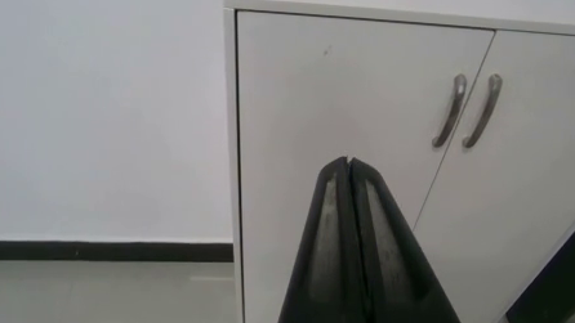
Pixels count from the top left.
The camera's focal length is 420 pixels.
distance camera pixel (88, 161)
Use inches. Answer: Roughly 31.6 in.
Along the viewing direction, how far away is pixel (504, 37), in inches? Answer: It's roughly 14.7 in from the lens.
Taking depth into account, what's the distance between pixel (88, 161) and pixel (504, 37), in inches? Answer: It comes to 28.2 in.
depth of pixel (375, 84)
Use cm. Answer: Its depth is about 39.6 cm.
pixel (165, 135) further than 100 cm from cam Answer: no
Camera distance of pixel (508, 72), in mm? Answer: Roughly 397 mm.
